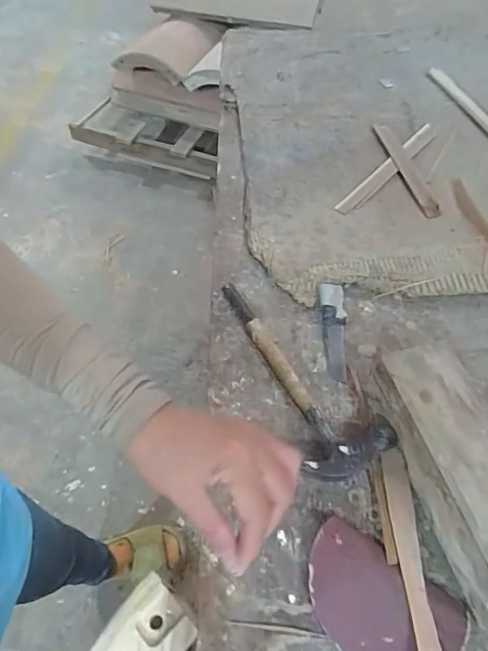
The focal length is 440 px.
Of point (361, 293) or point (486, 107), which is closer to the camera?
point (361, 293)

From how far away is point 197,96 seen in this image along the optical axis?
176.5 centimetres

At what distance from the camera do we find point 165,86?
180.5 centimetres

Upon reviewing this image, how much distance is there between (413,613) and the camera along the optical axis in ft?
1.064

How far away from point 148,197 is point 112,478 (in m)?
1.135

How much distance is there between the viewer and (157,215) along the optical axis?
69.65 inches

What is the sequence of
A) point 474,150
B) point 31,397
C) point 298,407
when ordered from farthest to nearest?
point 31,397 → point 474,150 → point 298,407

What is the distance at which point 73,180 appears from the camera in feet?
6.266

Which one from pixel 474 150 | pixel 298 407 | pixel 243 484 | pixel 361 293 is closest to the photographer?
pixel 243 484

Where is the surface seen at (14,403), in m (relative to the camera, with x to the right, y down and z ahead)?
(-0.704, 0.237, 1.346)

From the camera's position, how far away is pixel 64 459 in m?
1.236

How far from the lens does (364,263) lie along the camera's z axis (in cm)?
51.7

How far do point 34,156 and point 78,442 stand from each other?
144.3 centimetres

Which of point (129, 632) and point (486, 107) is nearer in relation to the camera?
point (129, 632)

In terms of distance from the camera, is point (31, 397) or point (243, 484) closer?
point (243, 484)

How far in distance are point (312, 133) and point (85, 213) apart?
4.443ft

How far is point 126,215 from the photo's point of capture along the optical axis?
177.5 cm

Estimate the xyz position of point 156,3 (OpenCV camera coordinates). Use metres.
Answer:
(-0.393, -1.439, 1.969)

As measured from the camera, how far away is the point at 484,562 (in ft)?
0.996

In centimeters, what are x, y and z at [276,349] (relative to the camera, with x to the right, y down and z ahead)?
(3.3, 2.4, 44.9)

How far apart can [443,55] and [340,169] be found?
1.267 ft

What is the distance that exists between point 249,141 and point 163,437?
1.699 feet

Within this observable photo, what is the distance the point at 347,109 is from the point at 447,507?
0.589 meters
